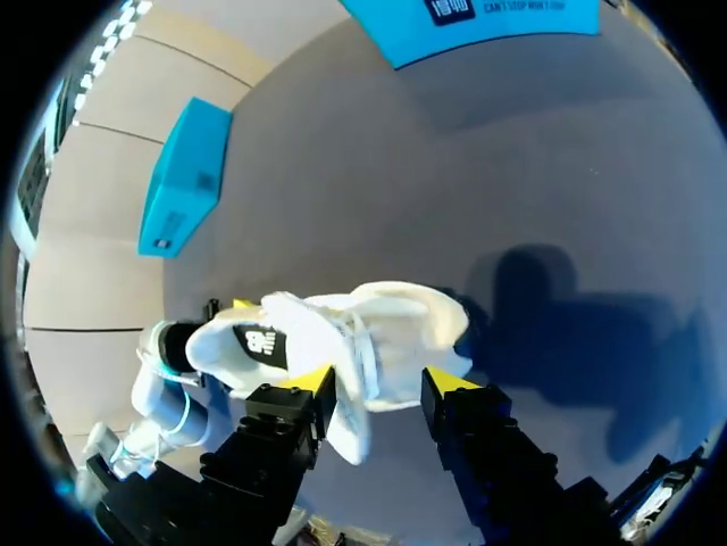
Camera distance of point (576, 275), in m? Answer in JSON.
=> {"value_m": 0.145}
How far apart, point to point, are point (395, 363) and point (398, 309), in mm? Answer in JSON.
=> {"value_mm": 32}
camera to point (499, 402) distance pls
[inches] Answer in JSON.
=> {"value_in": 2.9}
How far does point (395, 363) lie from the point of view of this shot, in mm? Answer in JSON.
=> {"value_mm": 135}
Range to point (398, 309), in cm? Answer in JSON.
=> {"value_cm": 14.0}
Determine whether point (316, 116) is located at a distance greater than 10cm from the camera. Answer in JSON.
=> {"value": true}
